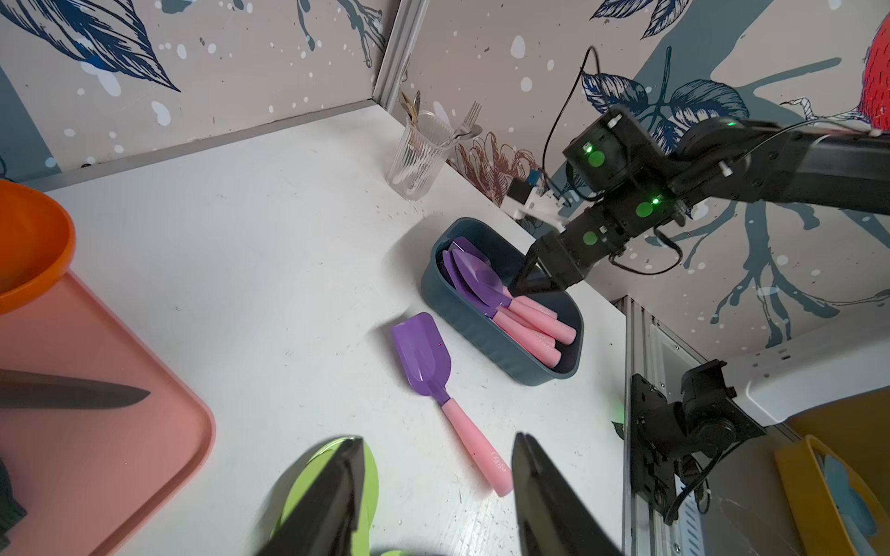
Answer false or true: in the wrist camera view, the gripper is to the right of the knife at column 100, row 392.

true

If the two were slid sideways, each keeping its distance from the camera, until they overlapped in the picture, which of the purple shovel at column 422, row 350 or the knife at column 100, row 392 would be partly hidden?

the purple shovel

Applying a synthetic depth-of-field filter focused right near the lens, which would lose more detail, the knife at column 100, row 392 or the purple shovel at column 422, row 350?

the purple shovel

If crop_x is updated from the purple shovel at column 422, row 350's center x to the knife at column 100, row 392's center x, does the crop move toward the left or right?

left

